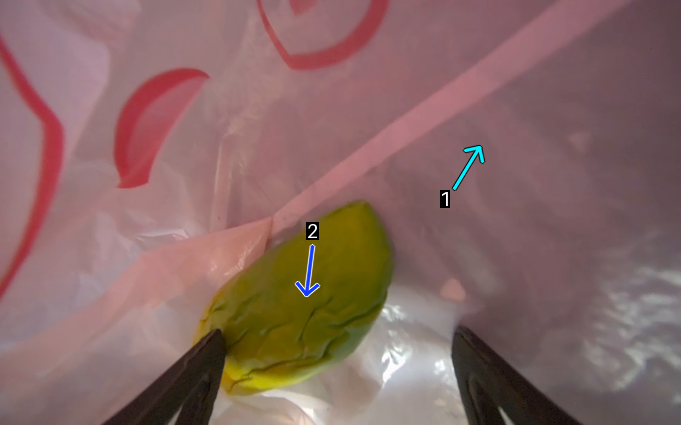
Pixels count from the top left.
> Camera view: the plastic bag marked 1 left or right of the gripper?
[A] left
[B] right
B
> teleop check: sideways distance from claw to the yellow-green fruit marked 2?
Left by 1 centimetre
